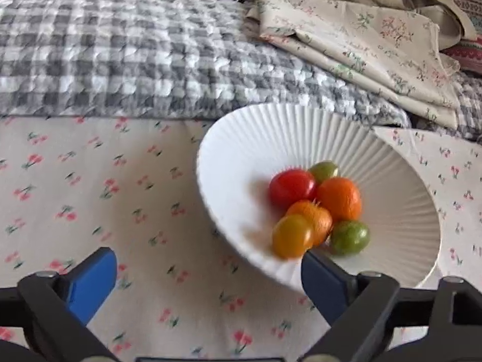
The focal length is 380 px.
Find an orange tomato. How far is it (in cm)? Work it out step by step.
Pixel: (337, 193)
Endpoints: (336, 176), (341, 221)
Span in pixels = sqrt((341 - 336)^2 + (221 - 176)^2) = 45 px
Physical span ≈ 3.6 cm
Distance = focal length * physical span / span in pixels = 380 * 3.6 / 45 = 30.4 cm
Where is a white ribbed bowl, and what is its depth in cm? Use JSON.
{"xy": [255, 143], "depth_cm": 33.8}
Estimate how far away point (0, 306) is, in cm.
8.1
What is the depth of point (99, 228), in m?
0.27
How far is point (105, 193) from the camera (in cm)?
29.6
